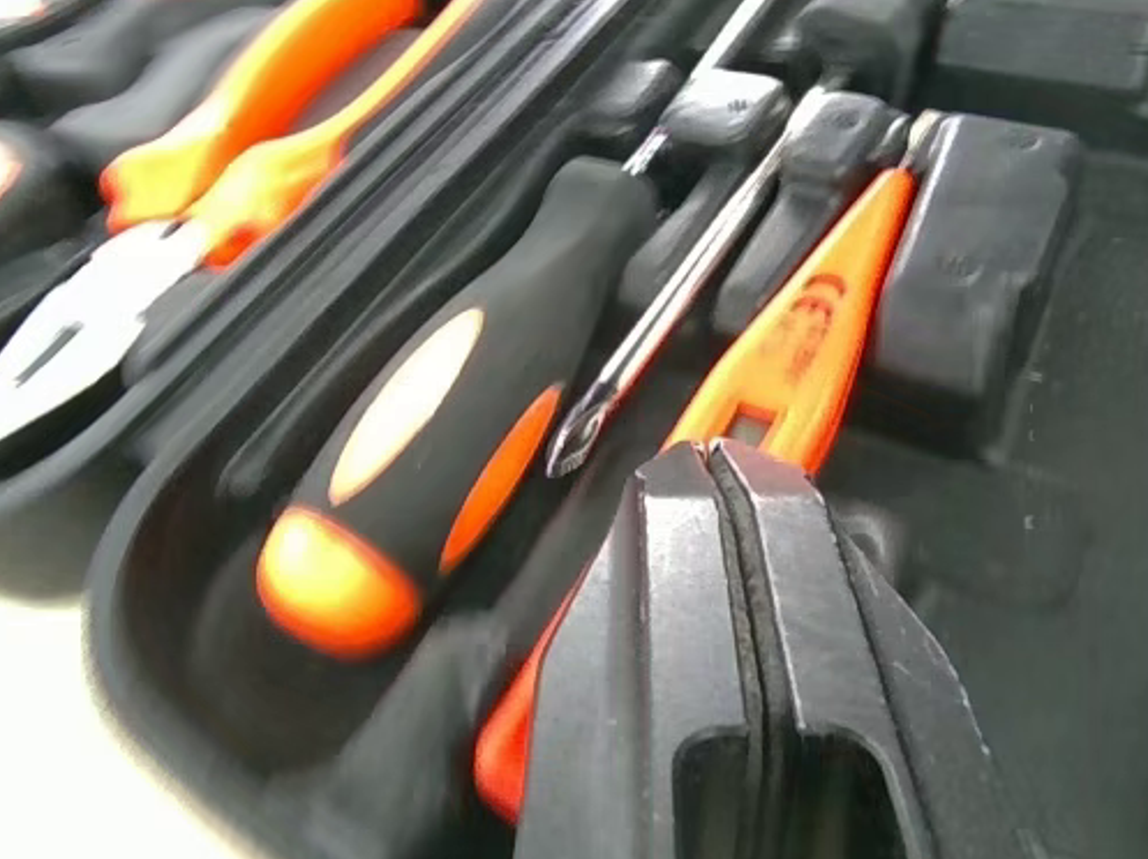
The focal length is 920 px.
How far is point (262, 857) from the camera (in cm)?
8.6
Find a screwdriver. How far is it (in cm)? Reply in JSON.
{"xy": [421, 467], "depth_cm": 11.5}
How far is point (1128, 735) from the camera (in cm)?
10.0
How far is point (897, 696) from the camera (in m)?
0.062
